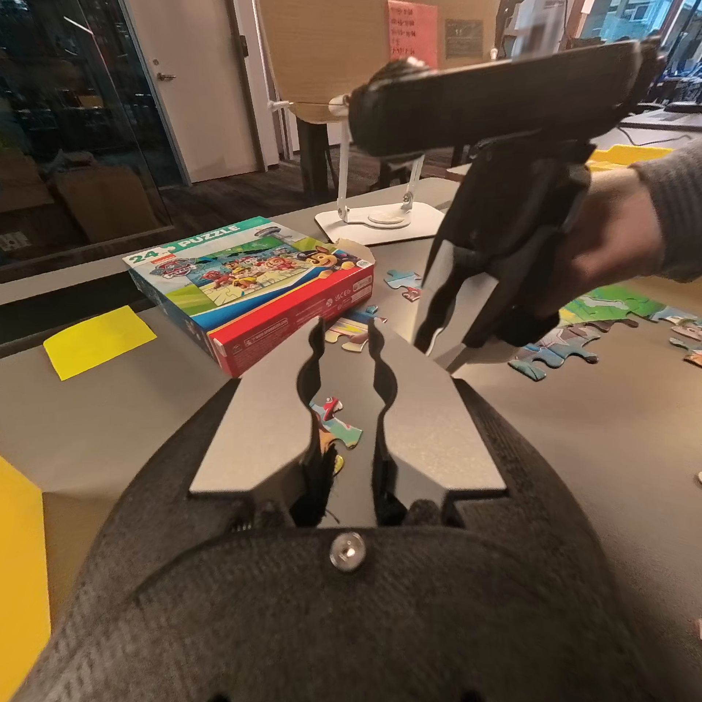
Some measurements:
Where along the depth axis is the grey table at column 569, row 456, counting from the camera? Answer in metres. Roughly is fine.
0.20

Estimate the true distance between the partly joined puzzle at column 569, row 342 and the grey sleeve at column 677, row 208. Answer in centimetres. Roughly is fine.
15

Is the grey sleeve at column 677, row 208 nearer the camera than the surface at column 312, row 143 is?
Yes

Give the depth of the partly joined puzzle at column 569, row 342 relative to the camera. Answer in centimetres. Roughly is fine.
28

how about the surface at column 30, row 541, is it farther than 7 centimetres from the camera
Yes

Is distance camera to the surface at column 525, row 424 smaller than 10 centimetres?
No

